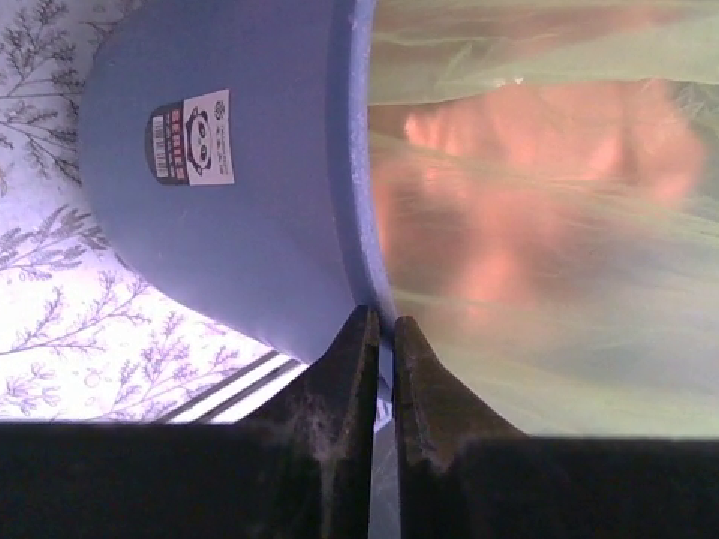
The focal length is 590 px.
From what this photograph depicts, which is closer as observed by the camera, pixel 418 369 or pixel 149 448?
pixel 149 448

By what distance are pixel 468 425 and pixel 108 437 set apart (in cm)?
5.4

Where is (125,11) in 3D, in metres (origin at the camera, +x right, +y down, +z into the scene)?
(-0.144, -0.159, 0.361)

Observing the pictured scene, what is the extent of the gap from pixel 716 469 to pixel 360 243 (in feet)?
0.349

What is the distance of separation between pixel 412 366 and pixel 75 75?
0.327 metres

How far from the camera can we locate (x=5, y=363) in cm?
34.0

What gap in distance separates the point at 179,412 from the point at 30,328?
0.117 meters

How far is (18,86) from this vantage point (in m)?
0.328

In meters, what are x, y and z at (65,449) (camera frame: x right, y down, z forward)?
(-0.017, 0.011, 0.035)

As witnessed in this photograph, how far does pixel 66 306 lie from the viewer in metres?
0.357

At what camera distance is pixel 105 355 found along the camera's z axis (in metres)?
0.379

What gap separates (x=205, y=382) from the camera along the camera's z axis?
16.97 inches

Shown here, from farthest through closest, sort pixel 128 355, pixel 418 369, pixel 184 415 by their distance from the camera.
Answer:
1. pixel 184 415
2. pixel 128 355
3. pixel 418 369

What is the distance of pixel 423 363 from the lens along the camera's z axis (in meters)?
0.106

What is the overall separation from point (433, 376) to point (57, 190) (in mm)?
318

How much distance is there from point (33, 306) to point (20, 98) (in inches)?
4.64

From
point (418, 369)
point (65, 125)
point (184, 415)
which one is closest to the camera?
point (418, 369)

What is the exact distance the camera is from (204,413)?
427 millimetres

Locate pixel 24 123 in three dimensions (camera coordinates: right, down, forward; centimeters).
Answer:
(-18.8, -8.2, 33.2)

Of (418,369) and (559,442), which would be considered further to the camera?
(418,369)

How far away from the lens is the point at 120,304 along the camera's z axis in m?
0.380

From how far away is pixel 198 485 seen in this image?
0.109ft

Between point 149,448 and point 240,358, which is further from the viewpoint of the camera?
point 240,358
